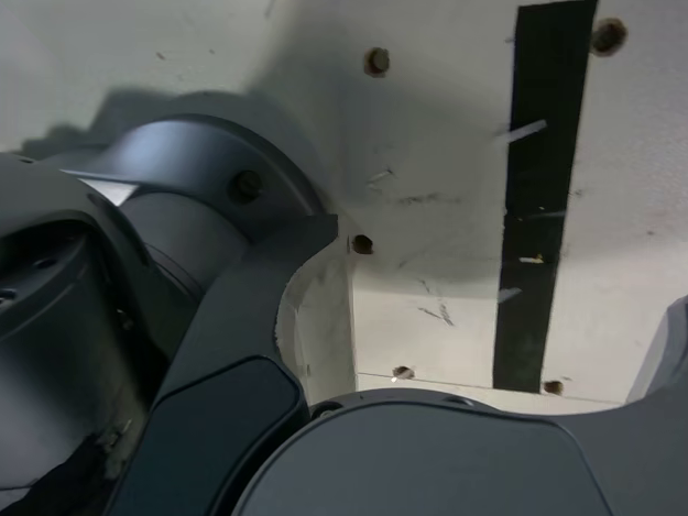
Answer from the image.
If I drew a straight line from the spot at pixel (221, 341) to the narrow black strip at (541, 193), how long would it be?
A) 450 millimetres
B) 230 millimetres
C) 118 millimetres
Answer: C) 118 millimetres
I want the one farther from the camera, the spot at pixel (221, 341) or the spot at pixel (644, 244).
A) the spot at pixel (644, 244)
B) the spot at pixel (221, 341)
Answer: A) the spot at pixel (644, 244)
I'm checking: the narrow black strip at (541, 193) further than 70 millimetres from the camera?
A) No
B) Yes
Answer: B) Yes
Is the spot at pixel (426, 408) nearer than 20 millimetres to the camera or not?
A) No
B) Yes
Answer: A) No
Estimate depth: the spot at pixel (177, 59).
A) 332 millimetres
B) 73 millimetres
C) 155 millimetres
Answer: C) 155 millimetres
